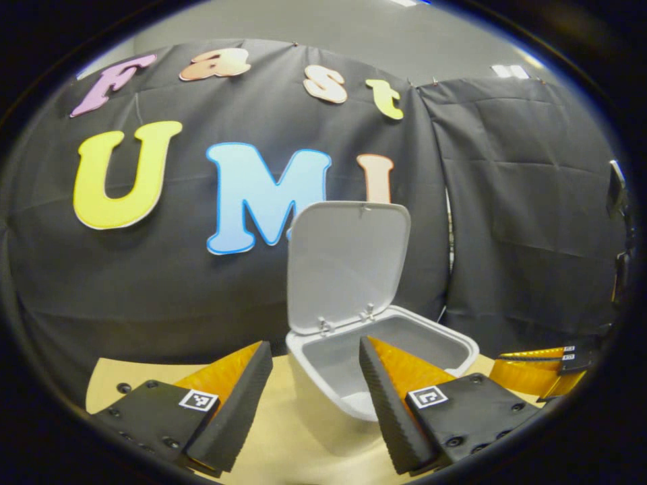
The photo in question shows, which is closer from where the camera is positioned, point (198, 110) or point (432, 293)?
point (198, 110)

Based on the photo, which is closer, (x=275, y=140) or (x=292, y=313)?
(x=292, y=313)

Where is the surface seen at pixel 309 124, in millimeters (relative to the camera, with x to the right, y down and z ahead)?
(-42, -451, 625)

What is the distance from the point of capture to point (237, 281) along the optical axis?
0.55 m

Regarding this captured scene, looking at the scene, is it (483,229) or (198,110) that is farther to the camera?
(483,229)

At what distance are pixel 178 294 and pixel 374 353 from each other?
1.814 ft

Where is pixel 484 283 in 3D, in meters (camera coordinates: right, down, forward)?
(0.672, 0.184, 0.690)

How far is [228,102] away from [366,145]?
0.54m

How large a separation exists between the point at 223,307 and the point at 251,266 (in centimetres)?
15.9

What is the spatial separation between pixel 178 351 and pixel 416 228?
0.97 m

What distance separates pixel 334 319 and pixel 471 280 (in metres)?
0.66

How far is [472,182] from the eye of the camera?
25.66 inches

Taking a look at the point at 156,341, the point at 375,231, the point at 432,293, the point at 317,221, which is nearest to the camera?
the point at 317,221

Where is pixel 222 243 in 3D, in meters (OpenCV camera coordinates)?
(-0.267, 0.001, 0.522)

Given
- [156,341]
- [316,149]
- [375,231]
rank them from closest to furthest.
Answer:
1. [375,231]
2. [156,341]
3. [316,149]

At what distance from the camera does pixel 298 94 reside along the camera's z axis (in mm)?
586

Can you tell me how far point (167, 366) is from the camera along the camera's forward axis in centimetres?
39.1

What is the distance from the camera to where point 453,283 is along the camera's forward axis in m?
0.74

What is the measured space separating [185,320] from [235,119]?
675mm

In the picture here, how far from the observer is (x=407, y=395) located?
0.204 feet

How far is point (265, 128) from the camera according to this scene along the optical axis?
55.1 cm

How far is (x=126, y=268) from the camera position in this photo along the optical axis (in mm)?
381

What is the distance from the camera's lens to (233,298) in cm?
54.5
